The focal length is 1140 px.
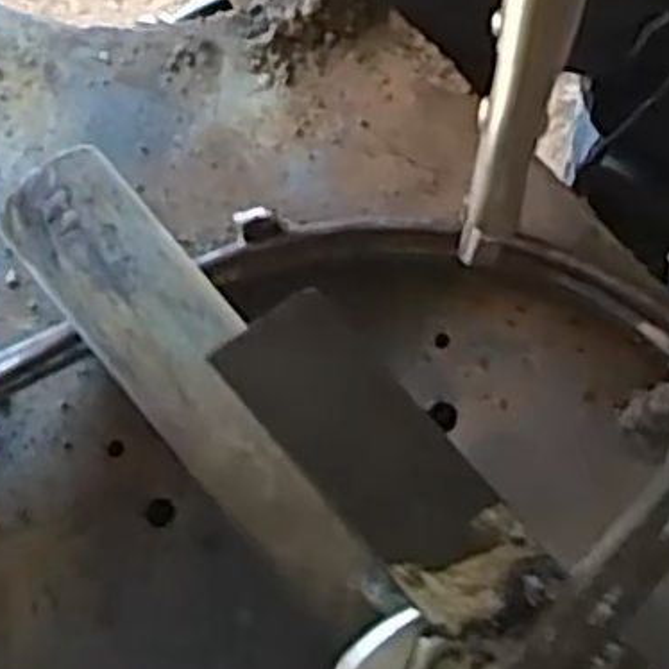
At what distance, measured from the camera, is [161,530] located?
306 mm

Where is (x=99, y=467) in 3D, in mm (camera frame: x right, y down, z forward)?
(-64, 36, 310)

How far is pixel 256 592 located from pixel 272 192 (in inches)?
4.26

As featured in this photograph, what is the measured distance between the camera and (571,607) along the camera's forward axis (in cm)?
19.8

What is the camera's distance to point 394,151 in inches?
12.72

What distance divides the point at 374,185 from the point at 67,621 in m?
0.143

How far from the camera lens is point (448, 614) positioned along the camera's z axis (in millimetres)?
205

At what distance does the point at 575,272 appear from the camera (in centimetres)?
30.6

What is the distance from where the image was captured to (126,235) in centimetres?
27.0

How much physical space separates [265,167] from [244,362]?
119 mm

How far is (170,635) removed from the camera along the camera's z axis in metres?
0.302

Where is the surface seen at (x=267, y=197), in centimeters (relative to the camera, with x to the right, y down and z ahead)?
(-1.9, -3.9, 32.0)

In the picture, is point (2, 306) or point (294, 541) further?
point (2, 306)

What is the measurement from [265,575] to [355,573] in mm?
54

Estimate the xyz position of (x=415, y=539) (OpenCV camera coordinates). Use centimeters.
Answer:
(1.4, 3.6, 20.8)

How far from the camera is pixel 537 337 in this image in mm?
315

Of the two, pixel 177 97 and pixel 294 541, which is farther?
pixel 177 97

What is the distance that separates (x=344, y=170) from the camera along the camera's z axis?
1.055ft

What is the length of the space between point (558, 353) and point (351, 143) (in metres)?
0.081

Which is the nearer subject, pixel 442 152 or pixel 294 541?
pixel 294 541

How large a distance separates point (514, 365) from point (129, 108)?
0.130m
